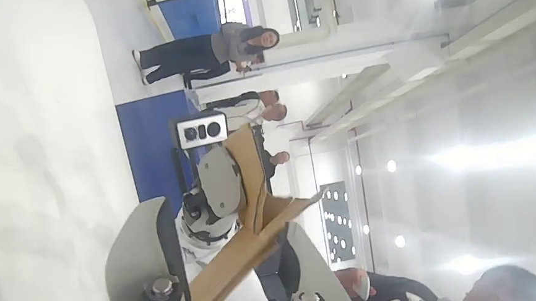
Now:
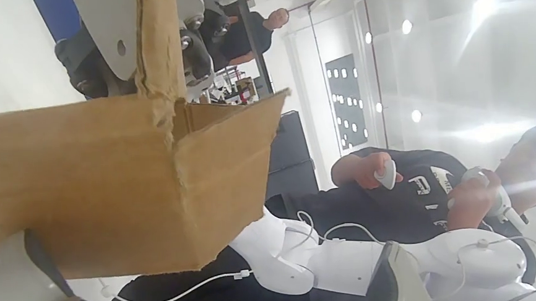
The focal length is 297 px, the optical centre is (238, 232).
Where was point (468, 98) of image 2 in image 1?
[446, 231]
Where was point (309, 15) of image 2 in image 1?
[308, 146]
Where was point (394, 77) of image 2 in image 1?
[380, 205]
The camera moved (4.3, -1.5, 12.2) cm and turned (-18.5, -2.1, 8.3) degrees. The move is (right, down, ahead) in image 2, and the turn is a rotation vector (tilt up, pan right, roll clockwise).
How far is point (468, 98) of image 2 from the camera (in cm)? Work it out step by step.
Match in image 1: (446, 231)
Lens distortion: too large to triangulate
Depth by eye ~ 473.1 cm
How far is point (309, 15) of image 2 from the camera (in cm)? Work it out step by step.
Match in image 1: (308, 146)
Lens distortion: too large to triangulate
Depth by eye ~ 608.5 cm
